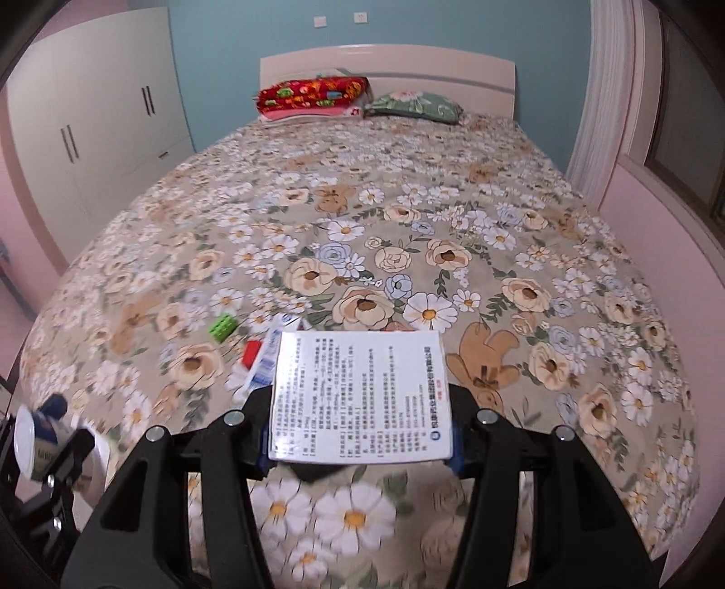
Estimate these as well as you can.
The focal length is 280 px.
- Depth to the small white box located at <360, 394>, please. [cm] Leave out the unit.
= 7.8
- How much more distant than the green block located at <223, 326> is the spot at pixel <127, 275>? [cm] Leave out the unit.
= 12.7
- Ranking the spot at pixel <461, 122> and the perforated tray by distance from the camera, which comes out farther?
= Not in view.
